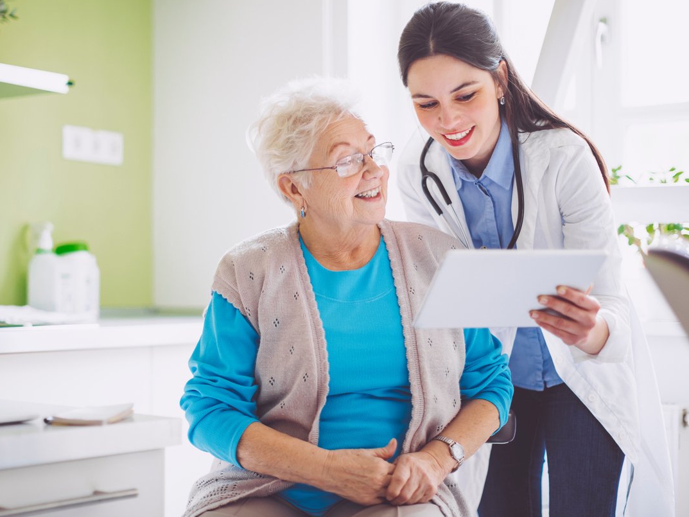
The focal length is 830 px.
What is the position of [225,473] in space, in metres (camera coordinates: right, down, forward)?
(-0.21, 0.38, 1.47)

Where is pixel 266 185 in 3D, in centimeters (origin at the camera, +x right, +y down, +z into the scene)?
(-26, -25, 280)

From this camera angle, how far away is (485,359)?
156 centimetres

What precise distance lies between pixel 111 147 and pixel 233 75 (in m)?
0.51

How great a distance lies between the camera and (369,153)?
157 centimetres

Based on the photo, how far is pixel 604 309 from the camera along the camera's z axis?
4.63 feet

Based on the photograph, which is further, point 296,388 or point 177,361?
point 177,361

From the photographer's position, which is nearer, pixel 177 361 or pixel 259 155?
pixel 259 155

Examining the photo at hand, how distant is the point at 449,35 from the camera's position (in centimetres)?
151

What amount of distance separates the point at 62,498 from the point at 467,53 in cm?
100

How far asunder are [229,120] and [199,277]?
57 centimetres

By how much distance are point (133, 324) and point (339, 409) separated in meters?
1.08

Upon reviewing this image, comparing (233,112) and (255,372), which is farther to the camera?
(233,112)

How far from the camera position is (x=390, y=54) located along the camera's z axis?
2.97 meters

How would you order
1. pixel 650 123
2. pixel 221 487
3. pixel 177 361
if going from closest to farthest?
pixel 221 487 < pixel 177 361 < pixel 650 123

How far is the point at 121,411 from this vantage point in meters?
1.13

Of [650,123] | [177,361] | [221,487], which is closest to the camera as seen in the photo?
[221,487]

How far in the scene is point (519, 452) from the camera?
1720 mm

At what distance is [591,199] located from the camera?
153 cm

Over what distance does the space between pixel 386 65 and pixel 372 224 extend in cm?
153

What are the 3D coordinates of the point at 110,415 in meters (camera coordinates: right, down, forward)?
(-0.31, 0.21, 1.10)

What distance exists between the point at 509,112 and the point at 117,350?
1.20m

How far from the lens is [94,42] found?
286 cm
